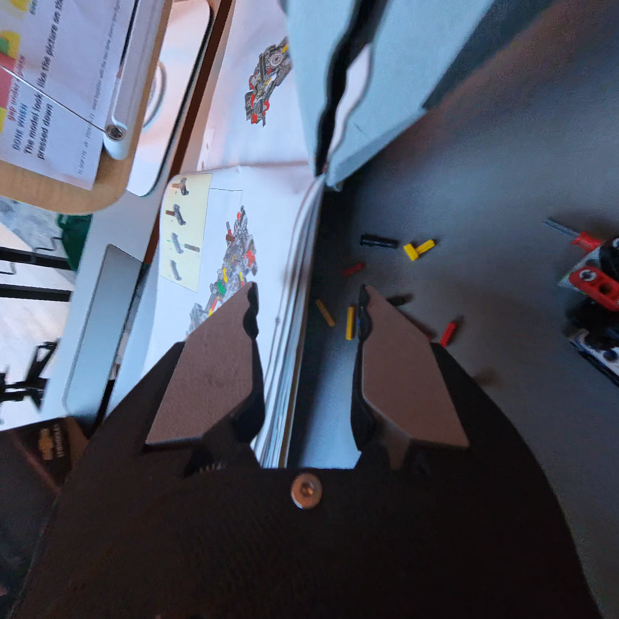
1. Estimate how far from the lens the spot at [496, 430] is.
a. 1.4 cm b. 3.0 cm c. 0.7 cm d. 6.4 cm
d
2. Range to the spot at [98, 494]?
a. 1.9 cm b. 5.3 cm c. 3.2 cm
b
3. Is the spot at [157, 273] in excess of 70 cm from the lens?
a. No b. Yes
a
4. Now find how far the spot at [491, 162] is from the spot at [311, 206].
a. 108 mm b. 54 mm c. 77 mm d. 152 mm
a
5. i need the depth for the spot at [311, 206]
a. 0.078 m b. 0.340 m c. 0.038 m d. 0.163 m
d
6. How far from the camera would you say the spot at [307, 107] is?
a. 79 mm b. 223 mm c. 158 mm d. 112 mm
d
